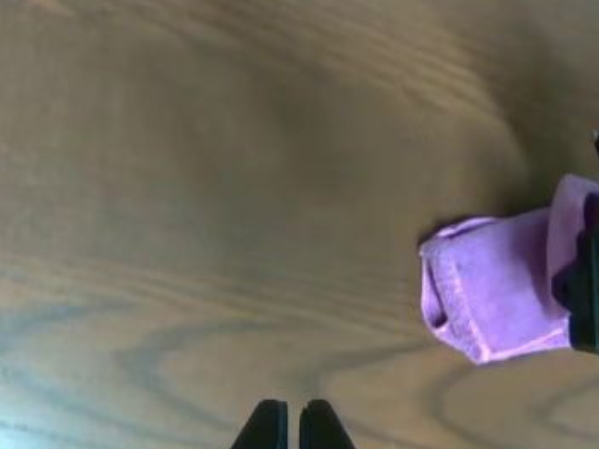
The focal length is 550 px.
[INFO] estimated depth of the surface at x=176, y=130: 0.368 metres
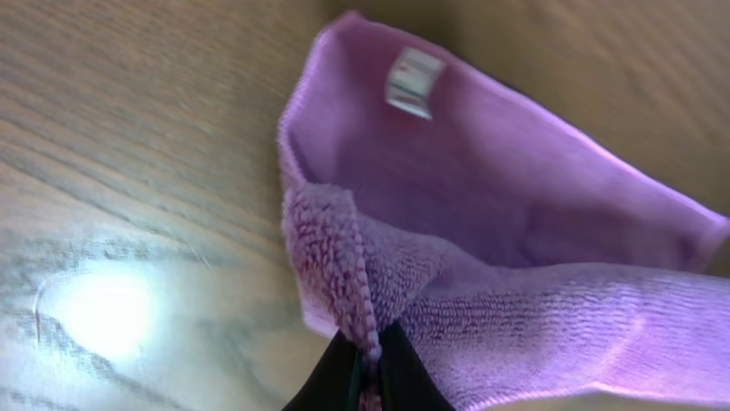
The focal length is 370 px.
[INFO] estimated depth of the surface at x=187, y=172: 0.159 metres
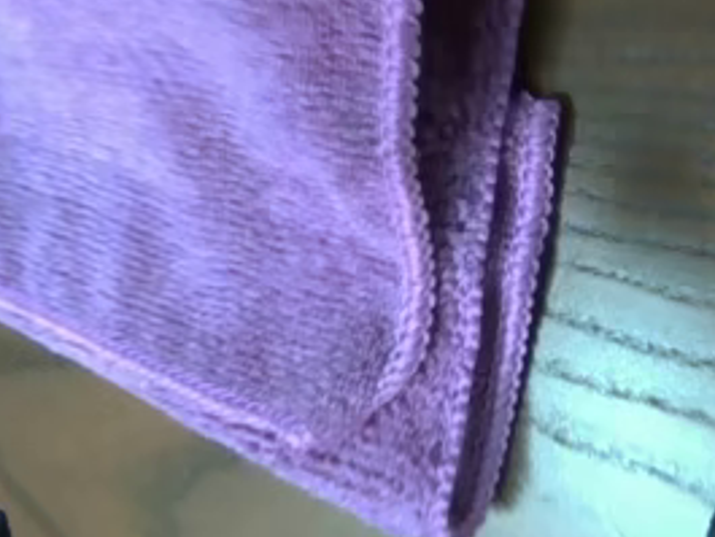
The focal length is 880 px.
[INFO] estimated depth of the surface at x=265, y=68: 0.131 metres
